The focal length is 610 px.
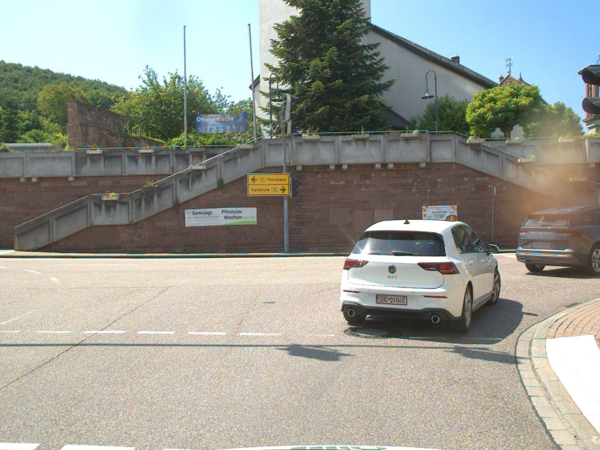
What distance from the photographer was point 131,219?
1162 inches

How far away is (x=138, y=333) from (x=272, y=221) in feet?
70.7

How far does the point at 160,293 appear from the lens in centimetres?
1215

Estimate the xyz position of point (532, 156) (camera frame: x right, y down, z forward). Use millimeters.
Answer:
(11263, -3172, 29157)

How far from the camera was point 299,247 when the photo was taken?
96.6ft

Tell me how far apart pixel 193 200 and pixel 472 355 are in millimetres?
23961

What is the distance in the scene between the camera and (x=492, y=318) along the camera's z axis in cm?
908

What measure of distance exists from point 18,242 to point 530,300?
2576 centimetres

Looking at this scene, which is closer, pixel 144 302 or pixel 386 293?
pixel 386 293

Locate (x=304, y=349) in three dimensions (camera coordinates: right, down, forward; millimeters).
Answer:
(49, 1396, 7152)

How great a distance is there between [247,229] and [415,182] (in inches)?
334

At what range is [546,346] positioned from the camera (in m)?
7.22

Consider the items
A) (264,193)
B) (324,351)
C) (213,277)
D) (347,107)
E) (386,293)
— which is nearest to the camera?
(324,351)

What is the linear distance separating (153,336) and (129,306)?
263cm

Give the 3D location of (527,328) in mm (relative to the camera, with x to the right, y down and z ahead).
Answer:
(3162, 1371, 8412)

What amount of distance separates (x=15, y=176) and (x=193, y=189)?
10091mm

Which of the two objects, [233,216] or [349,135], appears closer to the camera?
[233,216]

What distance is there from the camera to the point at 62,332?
805cm

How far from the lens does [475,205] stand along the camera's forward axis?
96.9 feet

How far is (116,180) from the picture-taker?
32.3 metres

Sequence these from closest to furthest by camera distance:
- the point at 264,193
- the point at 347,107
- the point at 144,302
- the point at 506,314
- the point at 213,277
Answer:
the point at 506,314 → the point at 144,302 → the point at 213,277 → the point at 264,193 → the point at 347,107

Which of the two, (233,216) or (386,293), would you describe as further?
(233,216)

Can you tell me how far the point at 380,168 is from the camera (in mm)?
29519
